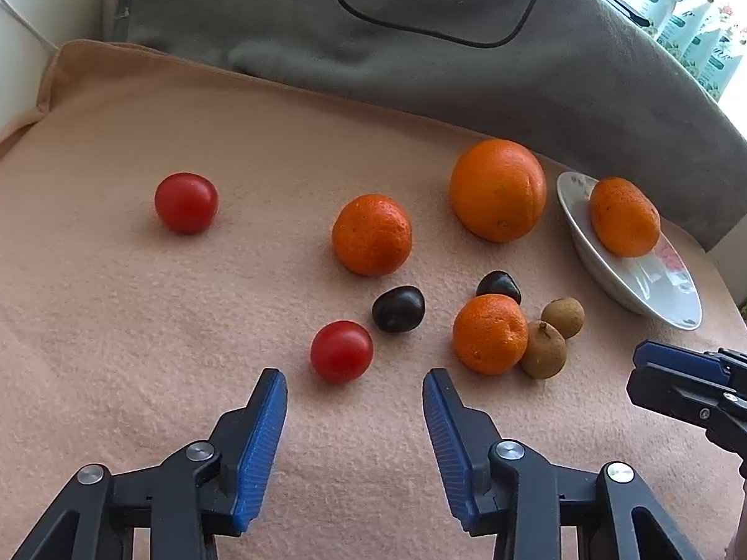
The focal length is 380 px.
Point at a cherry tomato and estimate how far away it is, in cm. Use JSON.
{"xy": [343, 344], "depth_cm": 14.3}
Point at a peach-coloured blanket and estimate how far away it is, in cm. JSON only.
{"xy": [46, 333], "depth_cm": 12.0}
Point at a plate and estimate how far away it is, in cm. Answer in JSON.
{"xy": [654, 285], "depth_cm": 26.8}
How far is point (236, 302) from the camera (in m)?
0.161
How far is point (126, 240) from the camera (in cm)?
16.3
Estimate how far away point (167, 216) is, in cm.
16.6
